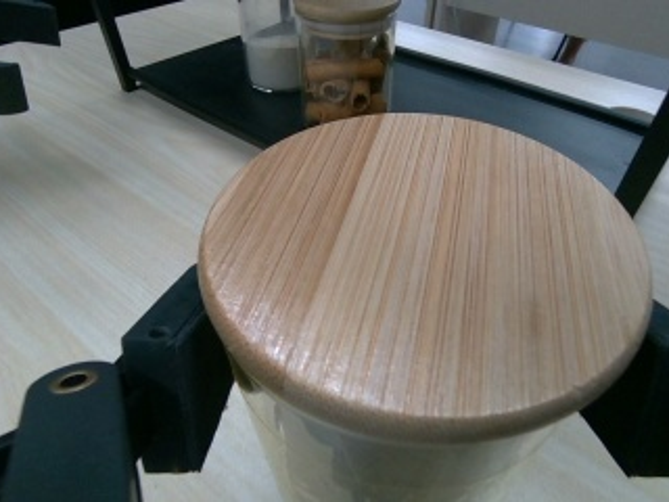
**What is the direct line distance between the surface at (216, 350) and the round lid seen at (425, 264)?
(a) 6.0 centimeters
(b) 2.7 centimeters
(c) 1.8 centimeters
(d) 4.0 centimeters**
d

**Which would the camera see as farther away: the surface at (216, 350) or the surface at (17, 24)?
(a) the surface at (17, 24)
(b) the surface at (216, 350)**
a

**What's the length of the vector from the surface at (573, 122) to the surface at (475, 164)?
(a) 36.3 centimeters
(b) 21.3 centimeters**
a

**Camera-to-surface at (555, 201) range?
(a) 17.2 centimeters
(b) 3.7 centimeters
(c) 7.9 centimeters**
c

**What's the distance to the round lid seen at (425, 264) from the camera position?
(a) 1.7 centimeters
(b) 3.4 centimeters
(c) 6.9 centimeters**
c

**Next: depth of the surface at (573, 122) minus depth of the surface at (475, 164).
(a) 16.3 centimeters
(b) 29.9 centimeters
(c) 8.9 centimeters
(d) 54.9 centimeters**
b

